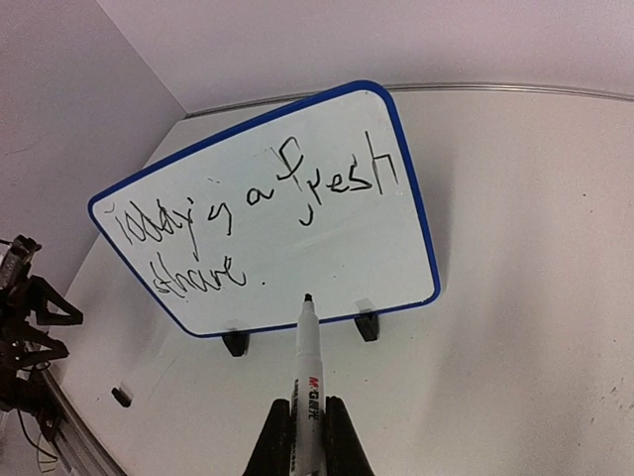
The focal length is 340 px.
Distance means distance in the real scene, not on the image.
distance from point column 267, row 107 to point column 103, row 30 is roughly 20 in
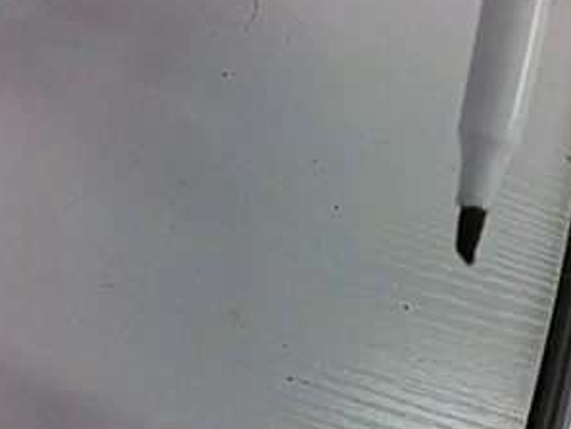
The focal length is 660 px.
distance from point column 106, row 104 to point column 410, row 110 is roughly 5 in
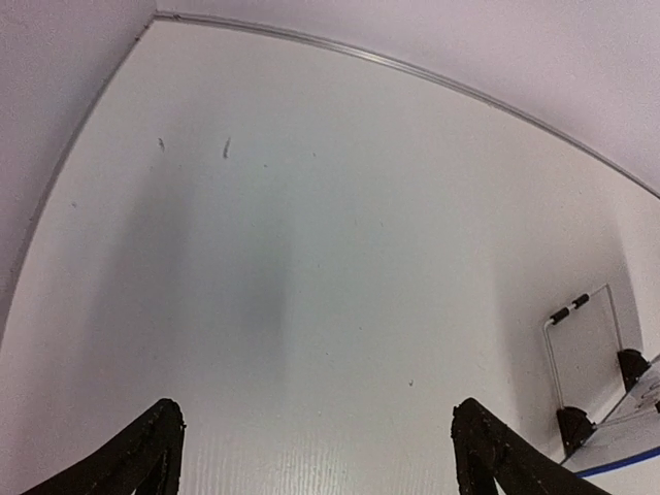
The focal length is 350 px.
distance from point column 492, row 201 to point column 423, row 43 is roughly 10 in
